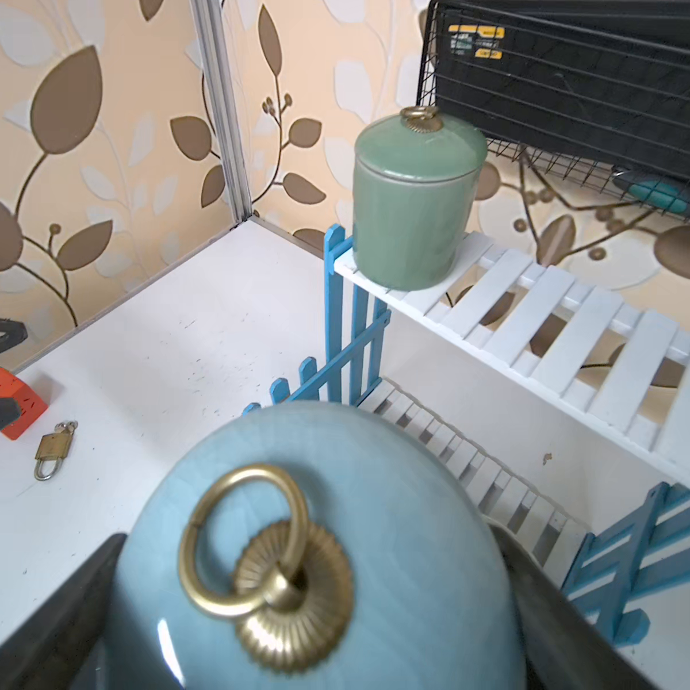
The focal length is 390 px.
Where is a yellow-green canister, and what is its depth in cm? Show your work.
Pixel: (421, 152)
Edge pixels: (353, 180), (469, 213)
Apparent size = sqrt((469 - 353)^2 + (213 - 180)^2) = 121 px
True size: about 7.4 cm
Distance = focal length * true size / apparent size = 390 * 7.4 / 121 = 23.9 cm
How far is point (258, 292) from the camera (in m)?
0.70
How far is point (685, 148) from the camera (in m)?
0.22
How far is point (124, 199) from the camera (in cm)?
68.6
